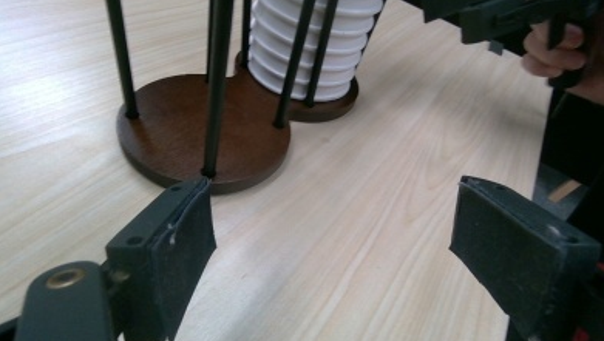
range offset the surface at <453, 204> behind the surface at <145, 304>:
0.170 m
range offset the surface at <441, 247> behind the surface at <132, 215>:
0.035 m
range offset the surface at <369, 202> behind the surface at <297, 47>:
0.029 m
camera-to-surface at <278, 121> distance:
0.224 m
distance the surface at <145, 304> to the surface at <369, 202>:
0.169 m
true distance the surface at <441, 247> to the surface at <297, 47>:
0.148 m
